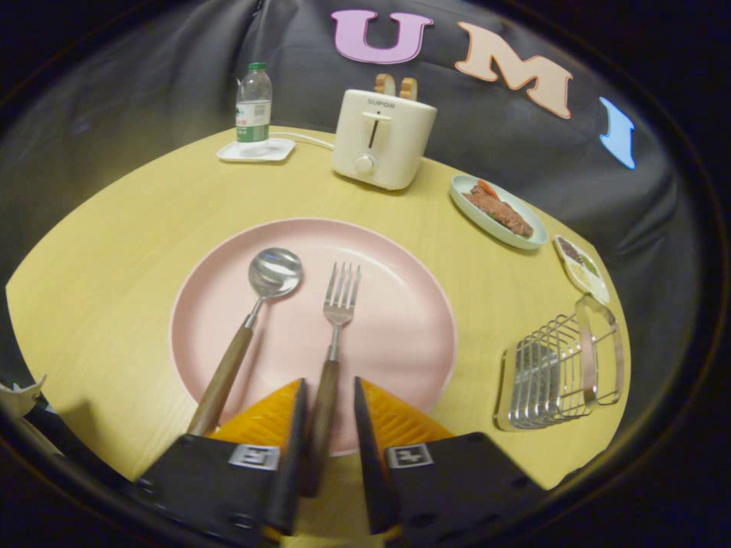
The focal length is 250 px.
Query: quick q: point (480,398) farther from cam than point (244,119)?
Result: no
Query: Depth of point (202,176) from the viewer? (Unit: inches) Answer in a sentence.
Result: Point (202,176) sits 12.3 inches from the camera.
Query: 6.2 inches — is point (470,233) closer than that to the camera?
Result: no
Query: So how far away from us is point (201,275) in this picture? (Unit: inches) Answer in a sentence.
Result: The camera depth at point (201,275) is 6.2 inches.
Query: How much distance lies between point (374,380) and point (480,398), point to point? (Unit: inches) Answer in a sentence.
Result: In the real scene, point (374,380) and point (480,398) are separated by 4.0 inches, point to point.
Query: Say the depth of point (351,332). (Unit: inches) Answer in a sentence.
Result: Point (351,332) is at a depth of 7.4 inches.
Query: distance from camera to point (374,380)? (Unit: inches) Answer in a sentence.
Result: The estimated depth of point (374,380) from the camera is 6.4 inches.
